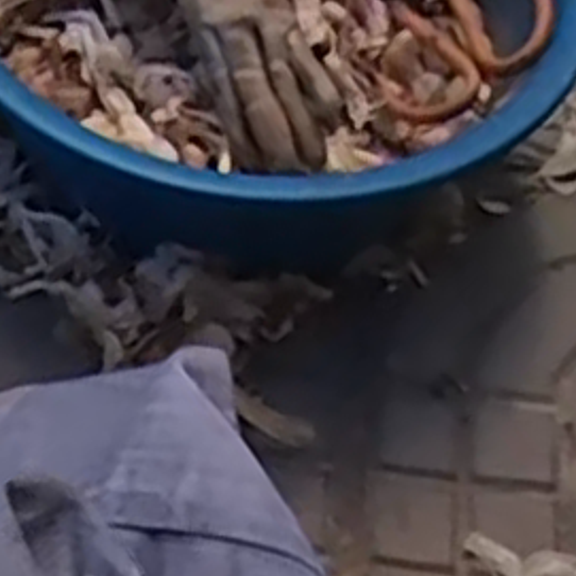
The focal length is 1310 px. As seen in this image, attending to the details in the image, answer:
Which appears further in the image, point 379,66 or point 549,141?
point 549,141

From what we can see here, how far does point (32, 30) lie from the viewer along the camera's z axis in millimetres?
670

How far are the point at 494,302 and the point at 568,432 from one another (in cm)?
8.0

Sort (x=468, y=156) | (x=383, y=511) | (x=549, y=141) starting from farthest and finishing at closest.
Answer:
(x=549, y=141), (x=383, y=511), (x=468, y=156)

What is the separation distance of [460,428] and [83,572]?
380mm

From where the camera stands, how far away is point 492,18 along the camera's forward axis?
2.376ft

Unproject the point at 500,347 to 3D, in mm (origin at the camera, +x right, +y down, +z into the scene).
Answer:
(111, 31, 700)

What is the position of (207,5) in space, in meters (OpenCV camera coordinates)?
(-0.039, -0.135, 0.626)

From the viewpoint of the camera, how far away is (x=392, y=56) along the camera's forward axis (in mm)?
695

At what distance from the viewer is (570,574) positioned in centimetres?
63.5

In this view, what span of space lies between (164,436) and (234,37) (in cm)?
28.0

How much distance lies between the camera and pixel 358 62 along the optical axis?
0.678 meters

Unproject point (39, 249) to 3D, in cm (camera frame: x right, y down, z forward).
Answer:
(-12.8, -2.0, 66.7)

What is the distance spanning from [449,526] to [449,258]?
15.3 cm

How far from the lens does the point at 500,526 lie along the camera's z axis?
2.135 ft

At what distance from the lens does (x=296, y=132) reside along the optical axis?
615mm

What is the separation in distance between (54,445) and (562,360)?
35.2 cm

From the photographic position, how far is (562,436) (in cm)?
67.9

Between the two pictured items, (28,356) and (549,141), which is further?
(549,141)

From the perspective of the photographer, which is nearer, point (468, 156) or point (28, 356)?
point (468, 156)

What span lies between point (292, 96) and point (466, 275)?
0.160 metres

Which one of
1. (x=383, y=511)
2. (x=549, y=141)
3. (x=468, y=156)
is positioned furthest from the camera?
(x=549, y=141)

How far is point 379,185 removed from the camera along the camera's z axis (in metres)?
0.578
